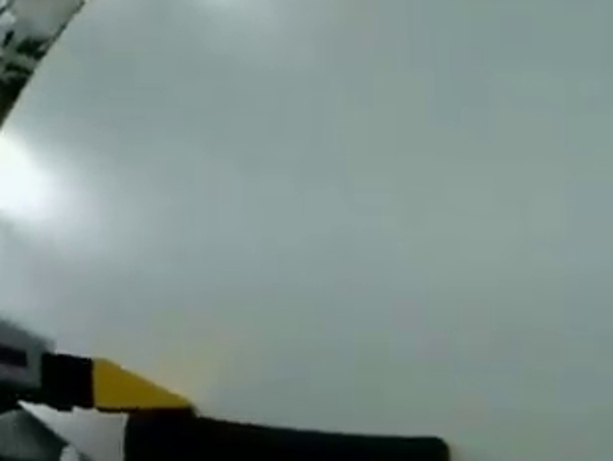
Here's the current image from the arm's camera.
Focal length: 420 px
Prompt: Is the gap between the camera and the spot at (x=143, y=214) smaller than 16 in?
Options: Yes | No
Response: Yes

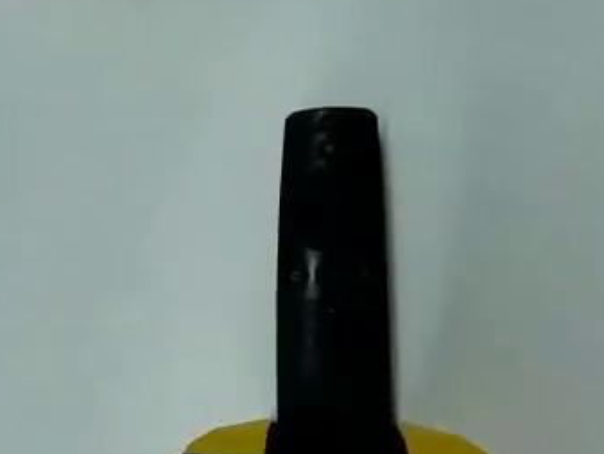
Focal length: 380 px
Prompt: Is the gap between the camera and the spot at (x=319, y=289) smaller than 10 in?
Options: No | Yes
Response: Yes

